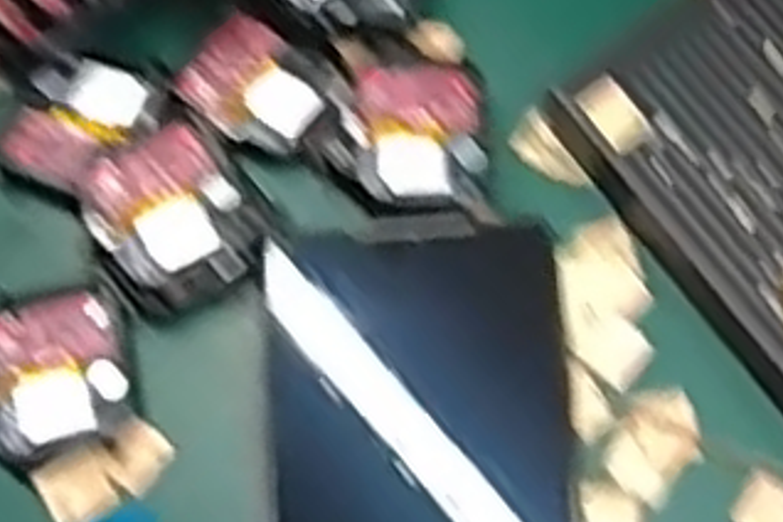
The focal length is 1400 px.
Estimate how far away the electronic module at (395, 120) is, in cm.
38.5
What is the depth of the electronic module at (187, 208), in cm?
37.2
